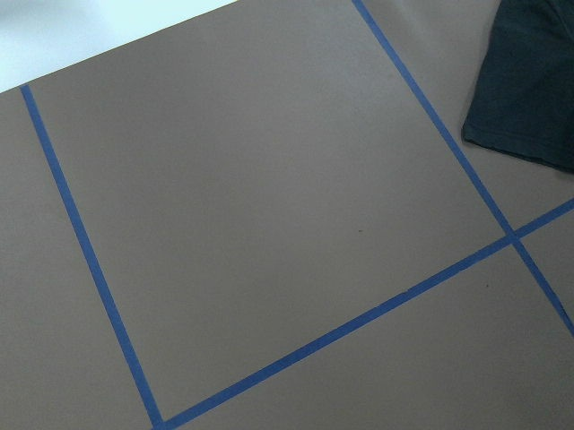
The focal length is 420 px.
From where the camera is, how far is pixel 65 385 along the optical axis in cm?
38.8

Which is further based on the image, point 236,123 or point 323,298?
point 236,123

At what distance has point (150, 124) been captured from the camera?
46.1 centimetres

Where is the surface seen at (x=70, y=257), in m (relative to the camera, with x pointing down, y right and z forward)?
(0.040, -0.218, 0.420)

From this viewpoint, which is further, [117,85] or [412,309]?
[117,85]

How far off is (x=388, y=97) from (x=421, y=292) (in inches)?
8.85

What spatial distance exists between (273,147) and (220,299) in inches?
6.85

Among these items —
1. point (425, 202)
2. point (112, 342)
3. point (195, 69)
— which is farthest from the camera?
point (195, 69)

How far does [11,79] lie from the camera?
0.57 metres

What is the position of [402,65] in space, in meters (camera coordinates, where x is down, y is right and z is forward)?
(-0.180, 0.136, 0.496)

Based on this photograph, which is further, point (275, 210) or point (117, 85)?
point (117, 85)

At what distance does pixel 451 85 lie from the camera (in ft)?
1.61

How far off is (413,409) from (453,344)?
0.243ft

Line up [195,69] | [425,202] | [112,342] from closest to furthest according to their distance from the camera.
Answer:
[112,342]
[425,202]
[195,69]

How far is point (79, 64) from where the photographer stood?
47.8 cm

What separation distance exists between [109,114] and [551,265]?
0.50 meters

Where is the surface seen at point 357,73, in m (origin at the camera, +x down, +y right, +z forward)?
(-0.169, 0.082, 0.490)

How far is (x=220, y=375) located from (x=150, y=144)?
0.828ft

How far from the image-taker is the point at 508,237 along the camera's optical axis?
0.45 meters

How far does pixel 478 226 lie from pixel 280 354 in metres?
0.25

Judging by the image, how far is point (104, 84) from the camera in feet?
1.55

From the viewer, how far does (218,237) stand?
0.43m

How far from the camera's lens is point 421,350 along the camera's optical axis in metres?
0.41
